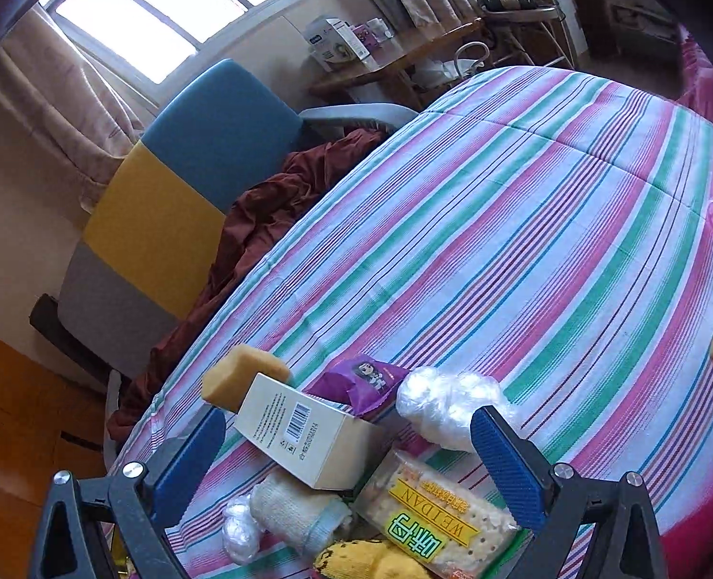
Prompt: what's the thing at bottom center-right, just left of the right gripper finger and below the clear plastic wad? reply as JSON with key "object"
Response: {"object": "packet of Weidan crackers"}

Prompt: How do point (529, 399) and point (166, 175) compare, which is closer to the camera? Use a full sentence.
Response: Checking point (529, 399) against point (166, 175), the one with less depth is point (529, 399).

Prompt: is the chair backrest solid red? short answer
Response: No, it's blue, yellow and grey

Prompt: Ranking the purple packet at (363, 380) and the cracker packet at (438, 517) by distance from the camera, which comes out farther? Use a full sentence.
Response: Between the purple packet at (363, 380) and the cracker packet at (438, 517), the more distant from the lens is the purple packet.

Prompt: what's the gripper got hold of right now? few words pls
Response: Nothing, the jaws are open

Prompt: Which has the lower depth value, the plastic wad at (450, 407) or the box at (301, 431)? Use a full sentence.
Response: Between the plastic wad at (450, 407) and the box at (301, 431), the one closer to the camera is the plastic wad.

